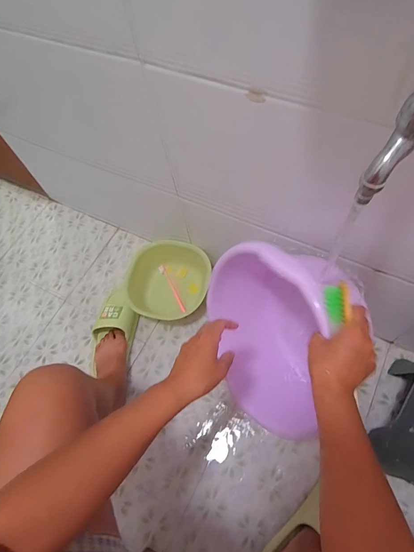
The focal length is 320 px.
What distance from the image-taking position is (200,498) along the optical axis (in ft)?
2.455

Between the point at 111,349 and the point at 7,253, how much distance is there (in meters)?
0.583

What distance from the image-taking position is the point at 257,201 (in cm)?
69.3

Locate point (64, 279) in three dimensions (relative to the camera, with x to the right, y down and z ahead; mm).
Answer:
(-455, 12, 1065)

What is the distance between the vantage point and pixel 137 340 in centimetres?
94.3

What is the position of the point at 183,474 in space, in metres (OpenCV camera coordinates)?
(-0.057, 0.485, 0.780)

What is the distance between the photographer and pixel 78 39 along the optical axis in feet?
3.896

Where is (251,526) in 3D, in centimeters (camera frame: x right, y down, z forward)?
(10.3, 57.0, 71.4)

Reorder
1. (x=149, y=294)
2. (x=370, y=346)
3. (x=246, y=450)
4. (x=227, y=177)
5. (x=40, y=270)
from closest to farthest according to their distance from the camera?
(x=370, y=346) → (x=227, y=177) → (x=246, y=450) → (x=149, y=294) → (x=40, y=270)

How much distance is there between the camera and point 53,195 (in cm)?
117.9

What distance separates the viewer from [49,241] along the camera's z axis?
1146mm

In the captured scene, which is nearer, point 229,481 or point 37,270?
point 229,481

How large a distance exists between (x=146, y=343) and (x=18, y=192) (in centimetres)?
80.4

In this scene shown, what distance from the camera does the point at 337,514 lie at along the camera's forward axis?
29.2cm

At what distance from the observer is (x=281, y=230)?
688 millimetres

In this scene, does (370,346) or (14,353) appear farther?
(14,353)

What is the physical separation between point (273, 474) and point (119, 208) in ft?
3.000

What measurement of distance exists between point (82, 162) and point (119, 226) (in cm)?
27.7

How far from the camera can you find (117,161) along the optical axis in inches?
43.13

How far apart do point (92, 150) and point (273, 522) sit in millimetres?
1234

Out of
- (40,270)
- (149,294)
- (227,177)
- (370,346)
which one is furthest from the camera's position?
(40,270)

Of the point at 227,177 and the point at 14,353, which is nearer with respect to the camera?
the point at 227,177

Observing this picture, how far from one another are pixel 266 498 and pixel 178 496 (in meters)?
0.205
